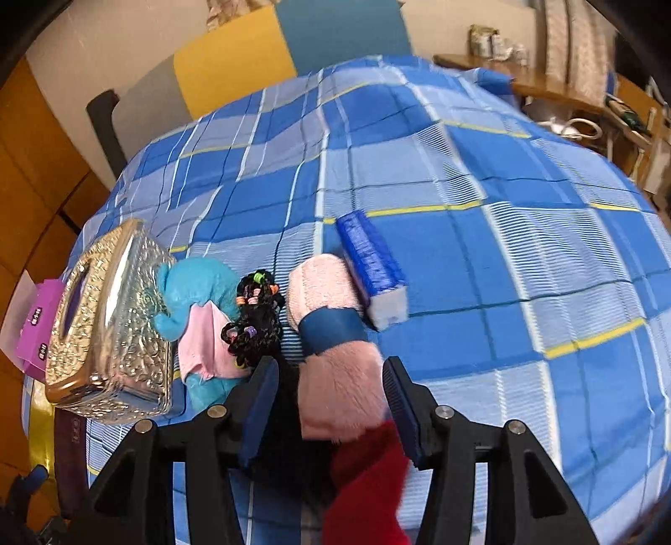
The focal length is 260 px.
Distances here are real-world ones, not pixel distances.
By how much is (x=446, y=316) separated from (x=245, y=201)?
0.277 m

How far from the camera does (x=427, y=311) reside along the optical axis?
0.597 feet

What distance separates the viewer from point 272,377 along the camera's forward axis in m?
0.105

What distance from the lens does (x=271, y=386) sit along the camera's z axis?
0.331 ft

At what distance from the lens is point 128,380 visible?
0.411 ft

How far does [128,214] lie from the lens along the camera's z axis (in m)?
0.451

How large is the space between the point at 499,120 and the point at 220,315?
46.4 cm

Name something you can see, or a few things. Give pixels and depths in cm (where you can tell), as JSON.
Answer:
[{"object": "blue-and-white box", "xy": [369, 260], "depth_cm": 15.6}, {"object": "teal plush", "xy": [196, 285], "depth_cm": 17.6}, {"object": "red plush", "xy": [369, 473], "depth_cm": 10.6}, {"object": "blue band", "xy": [331, 330]}]

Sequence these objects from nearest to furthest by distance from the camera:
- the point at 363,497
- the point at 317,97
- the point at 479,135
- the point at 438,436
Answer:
the point at 438,436
the point at 363,497
the point at 479,135
the point at 317,97

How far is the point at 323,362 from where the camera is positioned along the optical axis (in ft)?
0.472

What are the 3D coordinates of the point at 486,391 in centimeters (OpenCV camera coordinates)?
(10.4, 6.6, 14.0)

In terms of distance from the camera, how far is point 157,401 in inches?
5.83

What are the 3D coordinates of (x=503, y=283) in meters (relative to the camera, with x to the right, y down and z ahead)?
(0.141, -0.008, 0.175)

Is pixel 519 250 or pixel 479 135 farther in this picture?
pixel 479 135

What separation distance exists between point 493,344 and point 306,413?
13.5 centimetres

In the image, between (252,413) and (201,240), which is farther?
(201,240)

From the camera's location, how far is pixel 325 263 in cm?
18.2

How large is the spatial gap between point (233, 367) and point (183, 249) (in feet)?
0.671
